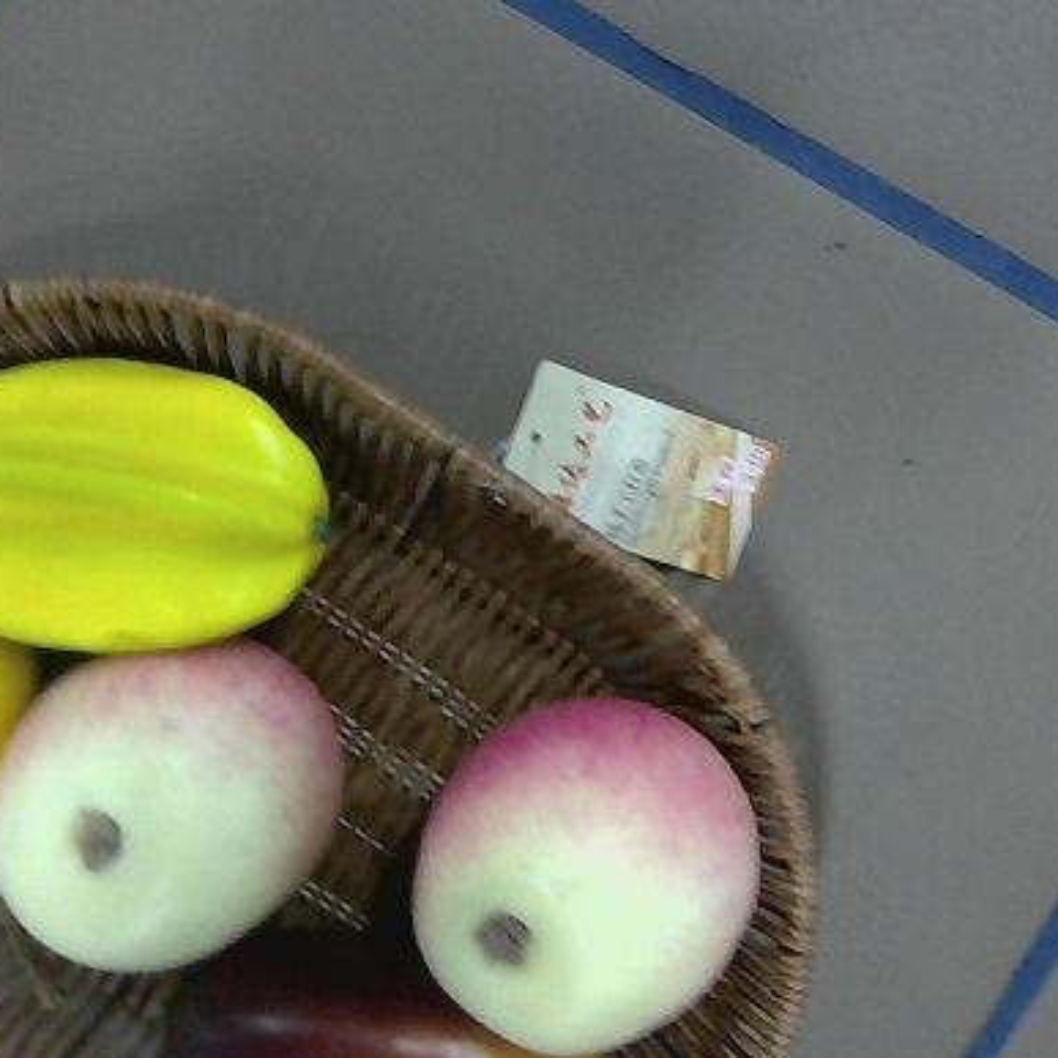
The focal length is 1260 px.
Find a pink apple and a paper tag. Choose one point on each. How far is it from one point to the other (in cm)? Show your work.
Pink apple: pixel (586, 887), depth ≈ 28.4 cm
Paper tag: pixel (665, 479), depth ≈ 35.3 cm
Difference in the image plane ≈ 9.1 cm
Depth difference = 35.3 - 28.4 = 6.9 cm
Total distance = sqrt(difference in the image plane^2 + depth difference^2) = sqrt(9.1^2 + 6.9^2) = 11.4 cm
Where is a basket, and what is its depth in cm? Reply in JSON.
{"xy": [463, 602], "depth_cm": 35.5}
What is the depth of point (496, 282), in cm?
35.6
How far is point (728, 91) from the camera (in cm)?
35.2
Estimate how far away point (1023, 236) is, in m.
0.35
